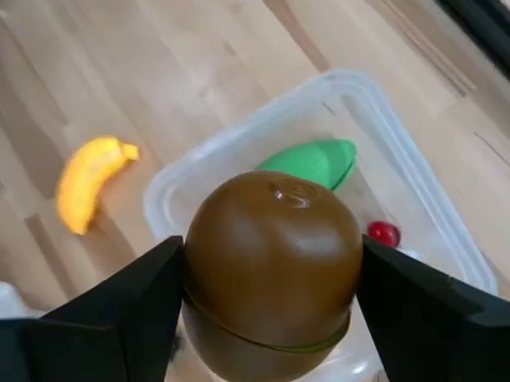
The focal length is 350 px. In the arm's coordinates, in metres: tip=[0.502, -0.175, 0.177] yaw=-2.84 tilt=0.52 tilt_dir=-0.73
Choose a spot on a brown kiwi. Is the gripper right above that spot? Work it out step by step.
Brown kiwi: pixel (272, 275)
Where the gripper would land: (272, 249)
Gap right in the image ≈ 0.005 m
Gap up in the image ≈ -0.004 m
Image right, in the arm's axes = (cos(yaw), sin(yaw)) = (cos(-2.84), sin(-2.84)) = (-0.955, -0.297)
Image up, in the arm's axes = (-sin(yaw), cos(yaw)) = (0.297, -0.955)
Move = gap right × image right + gap up × image up = 0.005 × (-0.955, -0.297) + (-0.004) × (0.297, -0.955) = (-0.006, 0.002) m
Target = tip + move = (0.502, -0.175) + (-0.006, 0.002) = (0.496, -0.173) m
Distance to move = √((-0.006)² + 0.002²) = 0.006 m
Lined up (within 0.02 m)? 0.006 < 0.02, so yes
